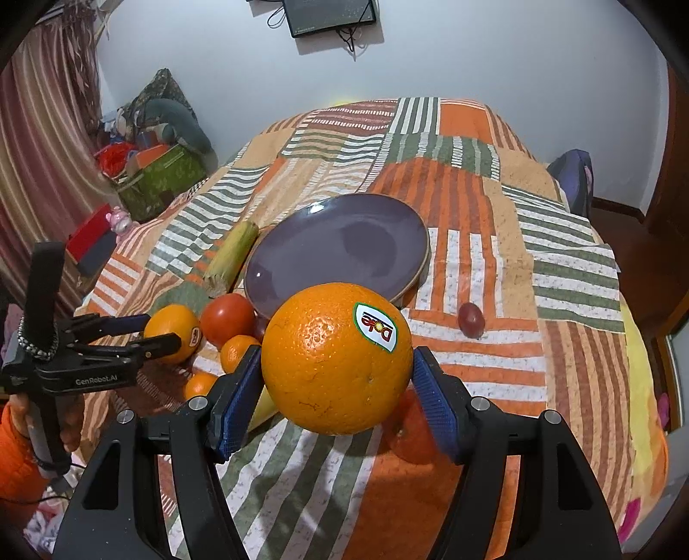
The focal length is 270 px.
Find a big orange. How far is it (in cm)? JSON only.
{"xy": [336, 356], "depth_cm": 9.2}
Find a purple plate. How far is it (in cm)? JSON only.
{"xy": [364, 240], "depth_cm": 28.1}
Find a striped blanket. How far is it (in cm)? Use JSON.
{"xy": [508, 247], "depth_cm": 23.2}
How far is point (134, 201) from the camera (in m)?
1.222
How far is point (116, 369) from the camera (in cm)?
12.5
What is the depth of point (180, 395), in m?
0.189
